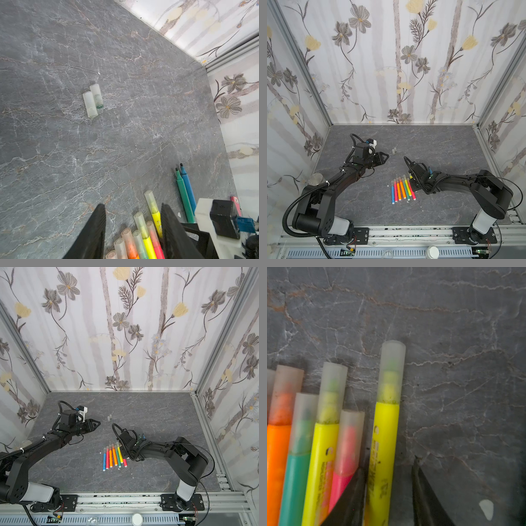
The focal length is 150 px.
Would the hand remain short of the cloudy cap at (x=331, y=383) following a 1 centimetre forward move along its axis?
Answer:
yes
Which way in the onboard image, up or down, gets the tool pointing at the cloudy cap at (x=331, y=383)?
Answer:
up
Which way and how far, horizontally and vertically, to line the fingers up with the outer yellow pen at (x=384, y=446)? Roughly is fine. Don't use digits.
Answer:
zero centimetres left / two centimetres up
